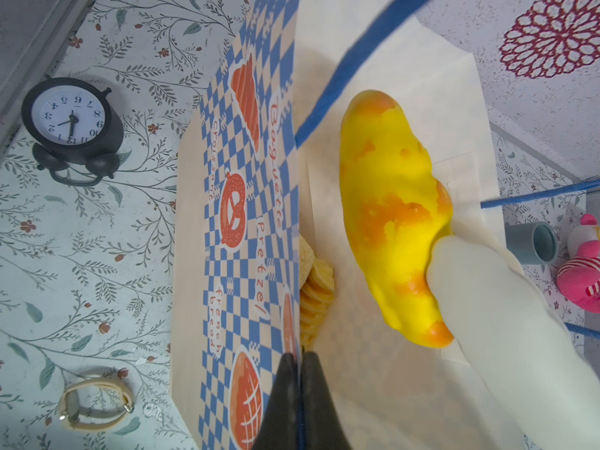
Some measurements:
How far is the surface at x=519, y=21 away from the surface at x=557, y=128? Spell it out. thirty centimetres
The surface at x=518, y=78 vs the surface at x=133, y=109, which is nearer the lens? the surface at x=133, y=109
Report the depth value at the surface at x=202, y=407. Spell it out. nineteen centimetres
